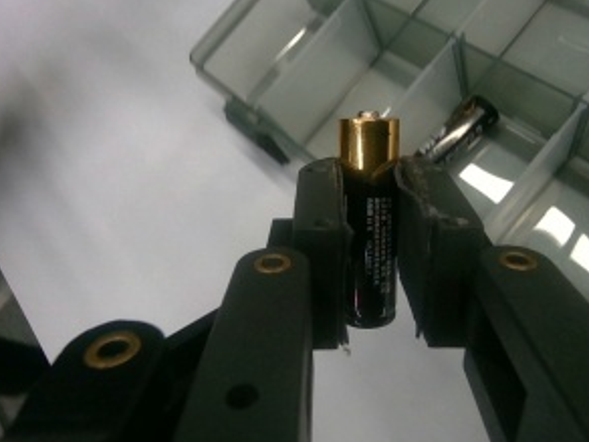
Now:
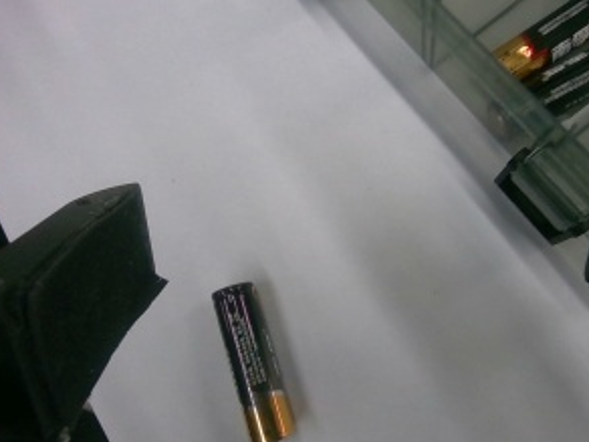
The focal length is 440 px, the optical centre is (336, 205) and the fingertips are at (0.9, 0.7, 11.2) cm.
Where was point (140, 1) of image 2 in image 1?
[150, 196]
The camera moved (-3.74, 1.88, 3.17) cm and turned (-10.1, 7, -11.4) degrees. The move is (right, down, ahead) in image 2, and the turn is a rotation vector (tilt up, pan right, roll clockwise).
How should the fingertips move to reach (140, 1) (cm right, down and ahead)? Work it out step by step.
Match in image 1: (150, 196)
Lens distortion: small
Corrected for the turn = (150, 196) rotated by (10.1, -7, 11.4) degrees = (91, 69)
Shift in y = 69 - 1 = 68 px
Pixels from centre = 69 - 205 = -136 px
Depth = (focal length * move down - pixels from centre * move ahead) / shift = (440 * 1.88 - (-136) * 3.17) / 68 = (827.2 - (-431.12)) / 68 = 1258.32 / 68 = 18.5 cm
Right of the camera = (x - centre x) * depth / focal length = (140 - 336) * 18.5 / 440 = -8.2 cm
Down from the camera = (y - centre y) * depth / focal length = (1 - 205) * 18.5 / 440 = -8.6 cm
From the fingertips = (right, down, depth) - fingertips = (-8.2, -8.6, 18.5) - (0.9, 0.7, 11.2) = (-9.1, -9.3, 7.3) cm
Is that point where the fingertips would close? no
